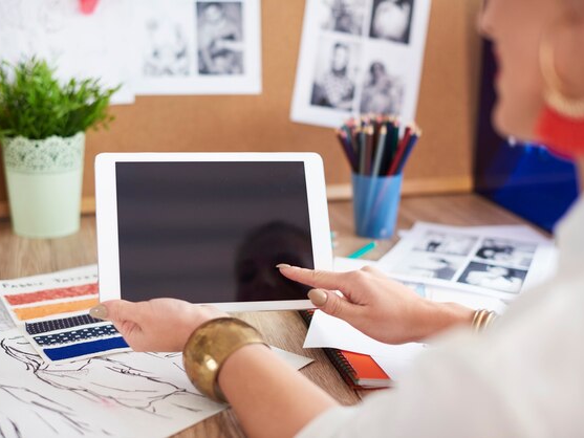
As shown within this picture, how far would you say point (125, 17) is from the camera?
3.65ft

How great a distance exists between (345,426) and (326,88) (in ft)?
2.70

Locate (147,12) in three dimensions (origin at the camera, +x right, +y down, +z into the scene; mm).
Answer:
(-221, -316, 1121)

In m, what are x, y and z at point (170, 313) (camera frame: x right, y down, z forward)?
(-0.11, 0.09, 0.67)

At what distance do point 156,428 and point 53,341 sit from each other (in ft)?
0.66

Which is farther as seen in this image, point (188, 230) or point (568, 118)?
point (188, 230)

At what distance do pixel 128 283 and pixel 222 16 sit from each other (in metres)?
0.57

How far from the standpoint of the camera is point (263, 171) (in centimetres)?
82

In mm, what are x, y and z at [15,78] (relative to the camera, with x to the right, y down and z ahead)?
(-405, -206, 1070)

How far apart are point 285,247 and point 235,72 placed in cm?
48

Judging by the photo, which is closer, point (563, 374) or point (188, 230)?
point (563, 374)

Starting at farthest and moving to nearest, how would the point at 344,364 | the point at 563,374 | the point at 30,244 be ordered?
the point at 30,244 → the point at 344,364 → the point at 563,374

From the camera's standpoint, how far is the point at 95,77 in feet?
3.67

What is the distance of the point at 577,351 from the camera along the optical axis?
1.28ft

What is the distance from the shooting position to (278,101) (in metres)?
1.22

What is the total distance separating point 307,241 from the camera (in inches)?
31.6

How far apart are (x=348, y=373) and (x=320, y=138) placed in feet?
2.05

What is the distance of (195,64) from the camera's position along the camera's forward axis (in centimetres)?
116

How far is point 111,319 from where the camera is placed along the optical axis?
70 cm

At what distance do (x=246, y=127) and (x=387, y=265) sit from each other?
1.21 feet

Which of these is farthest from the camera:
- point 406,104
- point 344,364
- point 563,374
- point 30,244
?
point 406,104

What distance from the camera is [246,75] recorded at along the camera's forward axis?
3.91 feet

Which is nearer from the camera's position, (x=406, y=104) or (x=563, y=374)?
(x=563, y=374)
